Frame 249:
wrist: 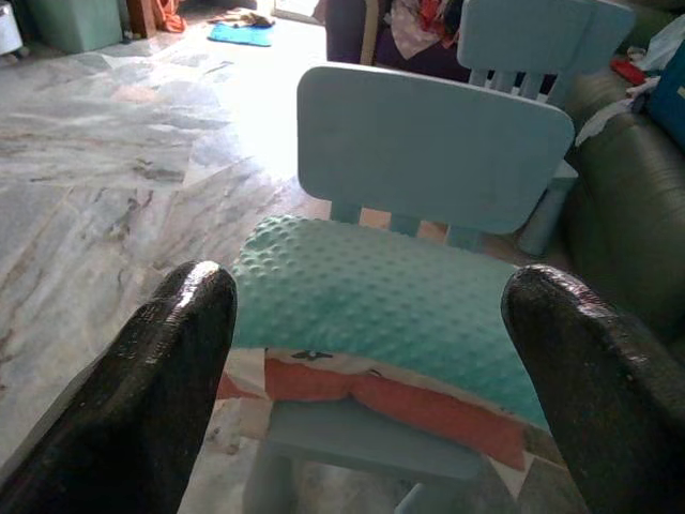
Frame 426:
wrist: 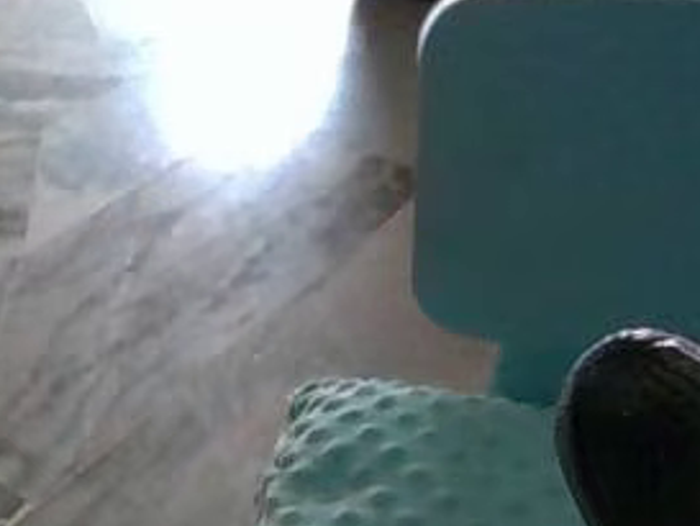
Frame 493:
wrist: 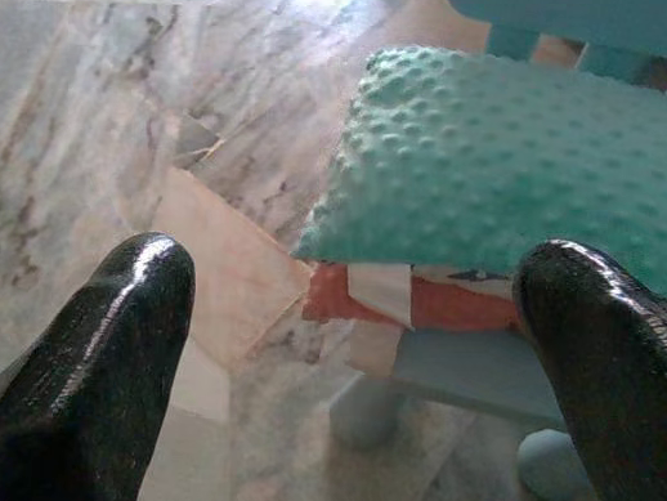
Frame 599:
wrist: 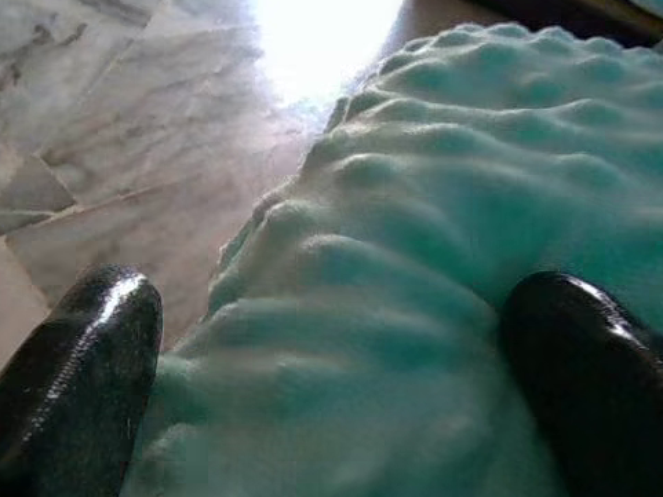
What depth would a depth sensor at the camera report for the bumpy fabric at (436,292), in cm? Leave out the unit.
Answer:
9.9
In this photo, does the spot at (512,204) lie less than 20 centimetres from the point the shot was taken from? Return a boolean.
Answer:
true
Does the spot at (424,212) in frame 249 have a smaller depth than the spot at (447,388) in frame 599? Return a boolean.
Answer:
false
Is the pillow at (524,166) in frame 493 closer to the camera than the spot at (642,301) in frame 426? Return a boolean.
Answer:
true
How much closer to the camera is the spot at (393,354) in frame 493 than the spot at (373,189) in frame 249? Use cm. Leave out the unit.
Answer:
14.6
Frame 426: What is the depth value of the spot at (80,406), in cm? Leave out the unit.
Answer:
117.6
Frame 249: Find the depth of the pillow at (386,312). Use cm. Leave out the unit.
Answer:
52.0
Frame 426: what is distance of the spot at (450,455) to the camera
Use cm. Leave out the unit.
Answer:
52.9
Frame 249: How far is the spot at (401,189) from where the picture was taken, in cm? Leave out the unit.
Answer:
65.5
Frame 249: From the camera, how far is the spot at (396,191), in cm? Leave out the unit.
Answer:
65.8
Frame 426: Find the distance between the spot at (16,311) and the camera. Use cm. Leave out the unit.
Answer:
129.2
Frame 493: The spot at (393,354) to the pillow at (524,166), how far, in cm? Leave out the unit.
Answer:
22.0
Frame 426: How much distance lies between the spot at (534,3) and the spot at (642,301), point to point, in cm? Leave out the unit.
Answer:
17.0
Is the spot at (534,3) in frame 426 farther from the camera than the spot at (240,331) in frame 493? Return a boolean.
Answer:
false
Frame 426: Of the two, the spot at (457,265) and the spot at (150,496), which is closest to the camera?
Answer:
spot at (457,265)
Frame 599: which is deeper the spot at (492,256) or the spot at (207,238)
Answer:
spot at (207,238)
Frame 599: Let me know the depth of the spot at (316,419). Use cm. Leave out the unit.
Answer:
7.8
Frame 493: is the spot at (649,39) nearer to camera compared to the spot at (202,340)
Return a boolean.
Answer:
true
